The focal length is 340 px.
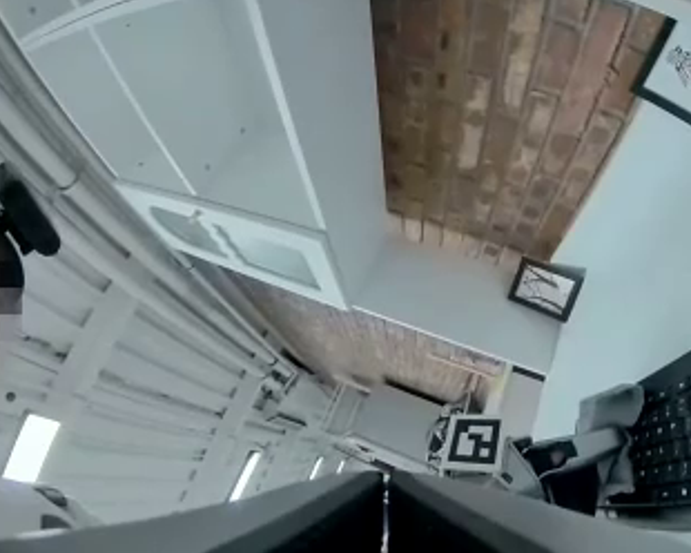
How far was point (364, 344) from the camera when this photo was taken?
2.24 metres

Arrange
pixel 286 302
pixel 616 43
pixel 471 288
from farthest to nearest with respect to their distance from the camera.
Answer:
1. pixel 286 302
2. pixel 471 288
3. pixel 616 43

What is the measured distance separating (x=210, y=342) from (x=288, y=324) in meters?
0.65

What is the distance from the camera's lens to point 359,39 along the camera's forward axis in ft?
1.55

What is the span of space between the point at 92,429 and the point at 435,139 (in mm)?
2645

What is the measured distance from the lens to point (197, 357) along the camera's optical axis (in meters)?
2.83

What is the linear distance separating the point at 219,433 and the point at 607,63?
394.5 centimetres

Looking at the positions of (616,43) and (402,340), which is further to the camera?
(402,340)

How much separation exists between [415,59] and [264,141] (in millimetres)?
382

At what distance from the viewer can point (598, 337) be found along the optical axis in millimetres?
470

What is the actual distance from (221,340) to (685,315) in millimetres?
2587

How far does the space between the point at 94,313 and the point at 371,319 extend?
164.8cm

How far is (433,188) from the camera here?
31.76 inches

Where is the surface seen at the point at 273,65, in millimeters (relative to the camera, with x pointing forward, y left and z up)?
(345, 83, 231)

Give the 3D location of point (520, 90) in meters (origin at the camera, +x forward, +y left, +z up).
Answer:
(0.507, -0.293, 0.334)

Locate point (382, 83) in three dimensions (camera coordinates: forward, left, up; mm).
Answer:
(634, -65, 388)

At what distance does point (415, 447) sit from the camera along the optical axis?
2.47 metres

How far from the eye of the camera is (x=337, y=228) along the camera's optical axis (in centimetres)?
62.8

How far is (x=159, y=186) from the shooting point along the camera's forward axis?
76.8 cm

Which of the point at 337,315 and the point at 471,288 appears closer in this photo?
the point at 471,288

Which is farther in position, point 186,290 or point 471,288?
point 186,290

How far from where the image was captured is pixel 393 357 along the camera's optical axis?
7.327 ft

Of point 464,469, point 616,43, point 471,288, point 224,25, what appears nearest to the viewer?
point 464,469
